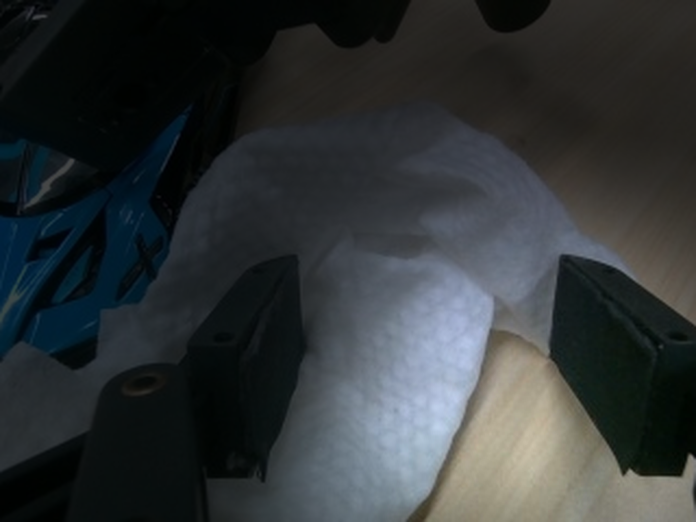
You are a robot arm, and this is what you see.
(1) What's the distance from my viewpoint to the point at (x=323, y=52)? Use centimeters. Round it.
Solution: Around 17 cm.
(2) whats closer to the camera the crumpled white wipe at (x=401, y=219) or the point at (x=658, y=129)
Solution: The crumpled white wipe at (x=401, y=219).
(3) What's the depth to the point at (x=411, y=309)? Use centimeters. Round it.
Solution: Around 9 cm.
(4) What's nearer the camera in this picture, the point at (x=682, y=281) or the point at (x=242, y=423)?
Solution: The point at (x=242, y=423).
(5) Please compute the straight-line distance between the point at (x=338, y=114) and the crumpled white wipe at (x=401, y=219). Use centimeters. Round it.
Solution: Around 7 cm.
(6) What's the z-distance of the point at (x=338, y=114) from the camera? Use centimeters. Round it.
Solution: Around 15 cm.
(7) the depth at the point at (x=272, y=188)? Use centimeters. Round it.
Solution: Around 9 cm.
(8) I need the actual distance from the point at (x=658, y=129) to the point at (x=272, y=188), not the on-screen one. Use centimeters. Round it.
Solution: Around 14 cm.
